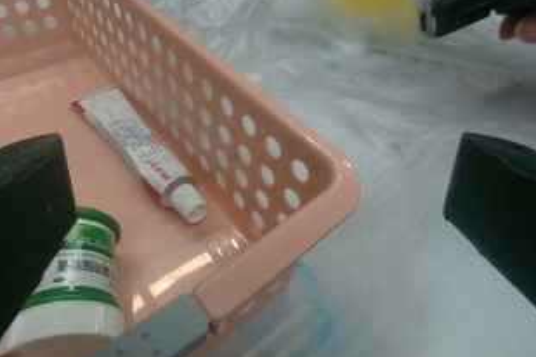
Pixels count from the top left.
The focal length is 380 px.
the slim white squeeze tube est. width (millimeters) ... 21
straight-line distance the green-and-white jar at pixel (68, 321) to the slim white squeeze tube at pixel (104, 106) (millimeters) ... 149
camera range to the slim white squeeze tube (millimeters) ... 241
depth at the green-and-white jar (millimeters) ... 128
